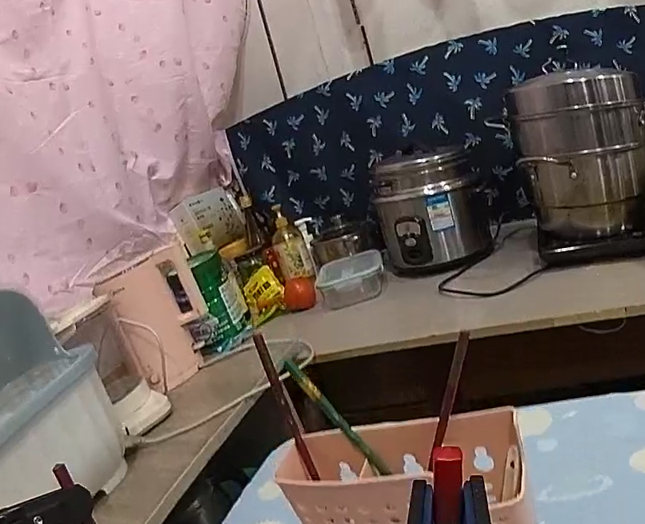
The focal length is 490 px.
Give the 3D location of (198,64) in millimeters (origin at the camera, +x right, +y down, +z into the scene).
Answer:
(-374, -568, 1312)

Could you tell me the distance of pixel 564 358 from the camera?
2.601 ft

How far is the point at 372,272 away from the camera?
103.0cm

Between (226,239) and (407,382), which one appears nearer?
(407,382)

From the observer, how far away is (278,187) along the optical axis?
1496 mm

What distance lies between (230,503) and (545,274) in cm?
71.8

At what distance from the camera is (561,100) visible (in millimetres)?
785

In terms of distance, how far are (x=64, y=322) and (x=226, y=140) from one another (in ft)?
2.95

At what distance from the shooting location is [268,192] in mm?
1513

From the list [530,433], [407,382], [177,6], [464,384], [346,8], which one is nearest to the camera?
[530,433]

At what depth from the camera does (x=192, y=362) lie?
92.5 cm

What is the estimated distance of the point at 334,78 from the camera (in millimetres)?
1411

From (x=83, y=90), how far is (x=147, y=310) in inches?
22.57

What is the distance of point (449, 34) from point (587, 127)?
63.3 cm

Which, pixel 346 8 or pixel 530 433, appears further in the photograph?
pixel 346 8

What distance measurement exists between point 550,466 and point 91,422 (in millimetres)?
559

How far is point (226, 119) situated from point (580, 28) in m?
1.02

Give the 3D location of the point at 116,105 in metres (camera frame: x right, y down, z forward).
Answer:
(-0.533, -0.411, 1.140)

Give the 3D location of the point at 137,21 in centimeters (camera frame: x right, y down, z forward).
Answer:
(-52.0, -65.0, 114.4)

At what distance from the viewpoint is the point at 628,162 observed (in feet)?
2.55

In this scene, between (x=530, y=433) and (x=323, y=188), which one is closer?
(x=530, y=433)

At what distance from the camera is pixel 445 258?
3.422 ft

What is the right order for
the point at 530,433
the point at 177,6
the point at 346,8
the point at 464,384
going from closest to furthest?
the point at 530,433 < the point at 464,384 < the point at 177,6 < the point at 346,8
